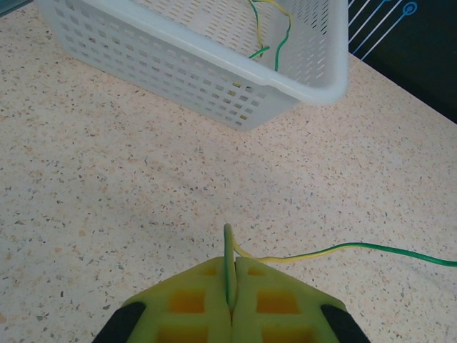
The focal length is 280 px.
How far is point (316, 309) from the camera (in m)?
0.062
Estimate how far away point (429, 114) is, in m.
0.455
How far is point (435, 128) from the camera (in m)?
0.439
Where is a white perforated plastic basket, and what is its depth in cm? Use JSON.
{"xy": [138, 43], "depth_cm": 19.6}
